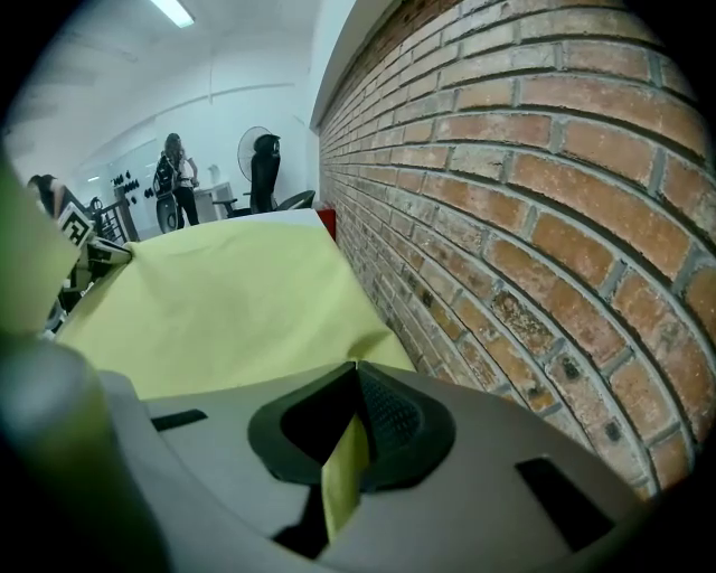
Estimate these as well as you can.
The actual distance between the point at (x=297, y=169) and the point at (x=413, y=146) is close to 259.7 centimeters.
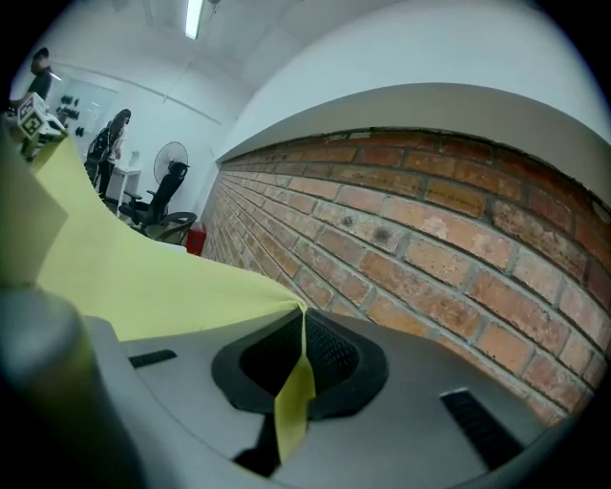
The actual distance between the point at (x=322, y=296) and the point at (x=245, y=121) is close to 157.9 centimeters.
